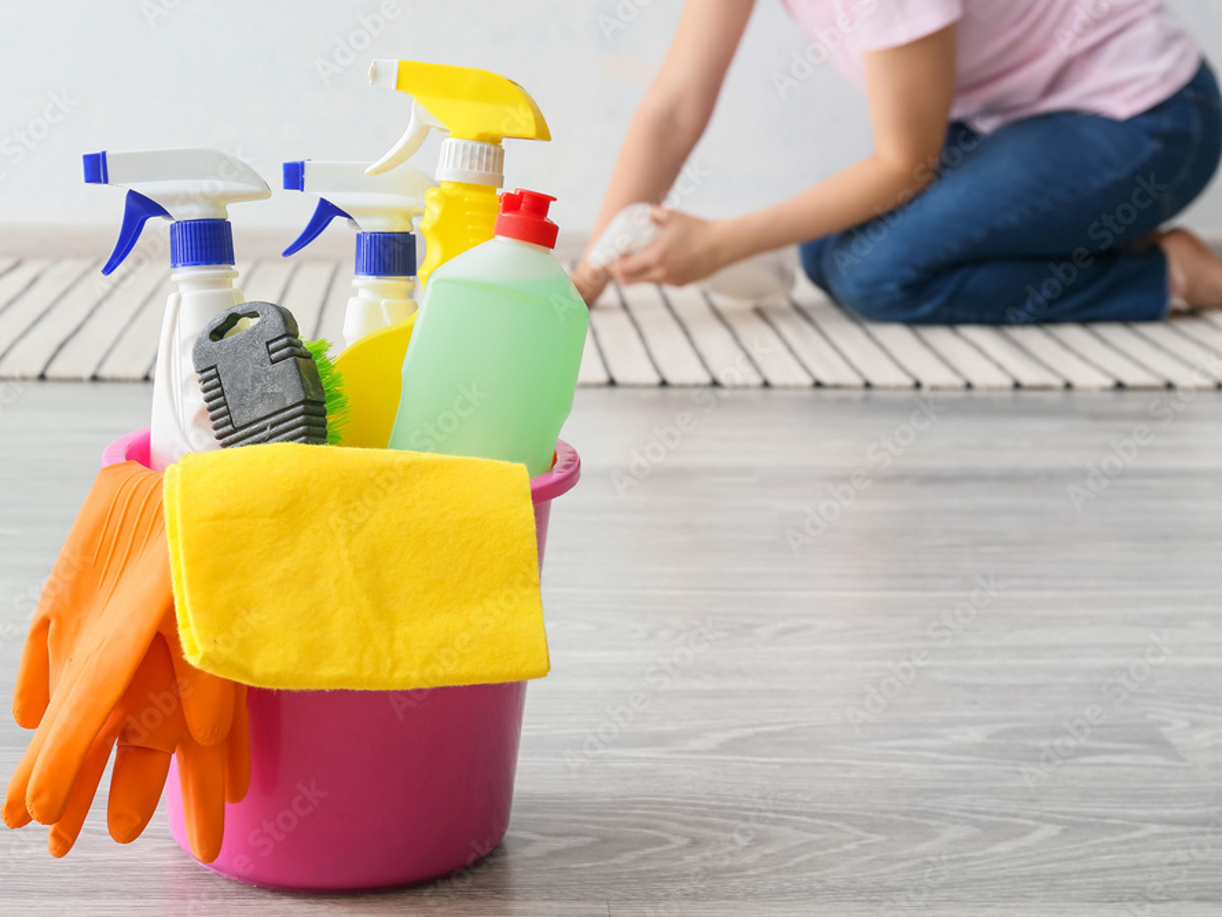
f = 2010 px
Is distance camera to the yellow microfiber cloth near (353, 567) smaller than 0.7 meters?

No

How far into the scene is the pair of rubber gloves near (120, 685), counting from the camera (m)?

Approx. 1.104 meters

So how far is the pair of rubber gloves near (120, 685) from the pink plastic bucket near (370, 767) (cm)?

Approx. 16.3 centimeters

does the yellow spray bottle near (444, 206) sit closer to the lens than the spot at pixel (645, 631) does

Yes

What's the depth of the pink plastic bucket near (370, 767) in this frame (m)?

Approx. 1.183 meters

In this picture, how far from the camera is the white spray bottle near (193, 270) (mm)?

Approx. 1183 millimeters

